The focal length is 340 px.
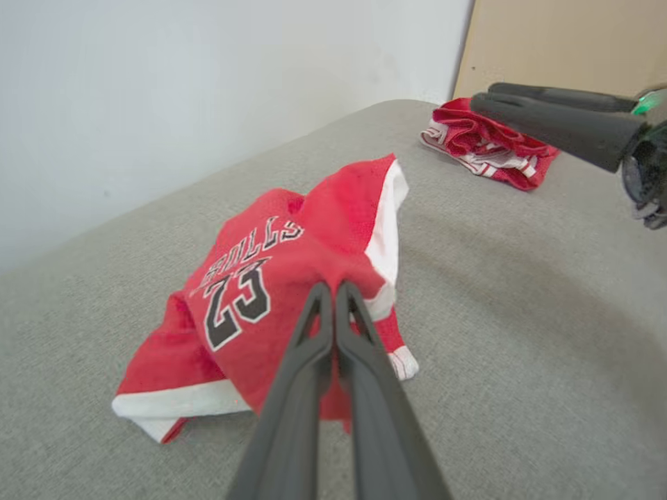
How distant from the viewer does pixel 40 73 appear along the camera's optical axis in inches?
16.05

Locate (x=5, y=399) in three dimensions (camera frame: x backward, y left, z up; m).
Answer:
(-0.187, 0.190, -0.088)

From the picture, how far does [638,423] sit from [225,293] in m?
0.237

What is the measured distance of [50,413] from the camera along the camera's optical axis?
0.595 feet

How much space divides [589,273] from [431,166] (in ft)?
0.651

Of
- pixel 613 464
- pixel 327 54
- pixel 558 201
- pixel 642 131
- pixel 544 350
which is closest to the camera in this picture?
pixel 642 131

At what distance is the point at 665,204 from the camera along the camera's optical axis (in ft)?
0.510

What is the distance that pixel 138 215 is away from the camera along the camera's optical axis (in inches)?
13.71

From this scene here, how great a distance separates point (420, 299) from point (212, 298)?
16.4cm

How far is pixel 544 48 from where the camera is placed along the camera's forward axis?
3.282 feet

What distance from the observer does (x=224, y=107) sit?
636 mm

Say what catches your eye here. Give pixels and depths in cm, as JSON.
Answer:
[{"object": "garment", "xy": [257, 278], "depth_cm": 11.8}]

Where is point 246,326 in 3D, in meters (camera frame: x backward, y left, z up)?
(-0.117, 0.030, -0.026)

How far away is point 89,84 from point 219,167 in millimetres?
268

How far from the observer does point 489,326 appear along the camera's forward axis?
0.775ft

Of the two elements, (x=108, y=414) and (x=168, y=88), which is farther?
(x=168, y=88)

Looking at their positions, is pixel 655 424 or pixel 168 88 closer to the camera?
pixel 655 424

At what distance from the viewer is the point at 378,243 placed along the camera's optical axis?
5.49 inches
